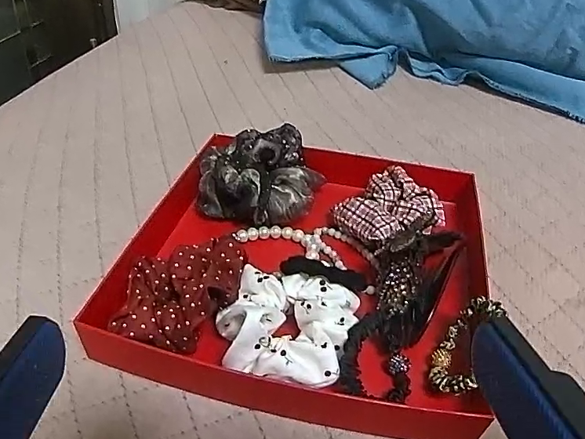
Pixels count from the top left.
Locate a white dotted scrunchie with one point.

x=287, y=334

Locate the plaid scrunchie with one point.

x=385, y=208

